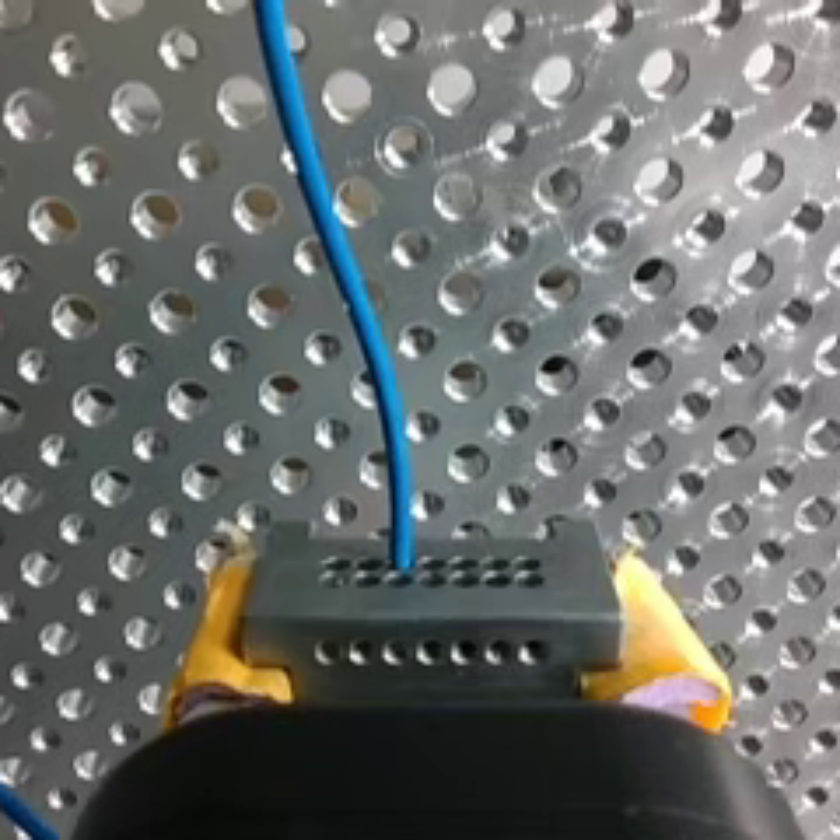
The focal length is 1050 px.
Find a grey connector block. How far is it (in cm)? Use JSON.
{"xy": [477, 628], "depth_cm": 11.6}
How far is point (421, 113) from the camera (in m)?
0.203
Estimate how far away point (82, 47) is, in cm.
19.7
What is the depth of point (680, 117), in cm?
20.6
